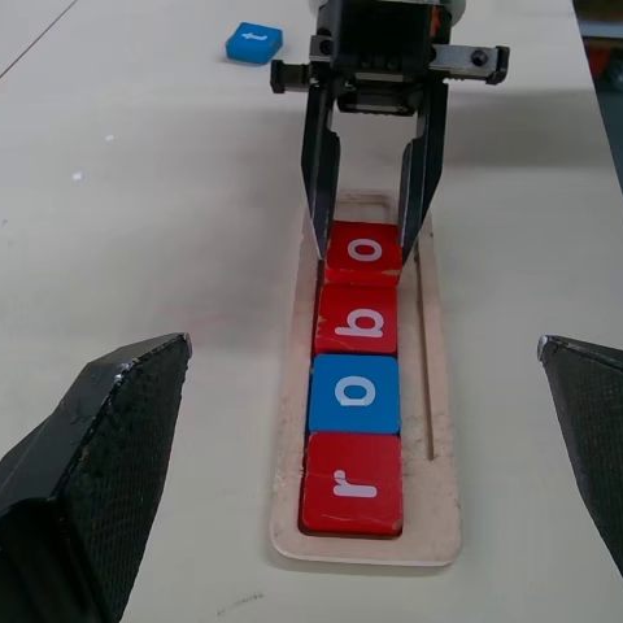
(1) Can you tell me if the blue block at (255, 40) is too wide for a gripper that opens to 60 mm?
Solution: No
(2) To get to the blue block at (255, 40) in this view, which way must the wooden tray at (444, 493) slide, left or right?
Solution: left
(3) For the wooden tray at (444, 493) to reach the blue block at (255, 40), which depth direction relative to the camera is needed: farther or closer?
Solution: farther
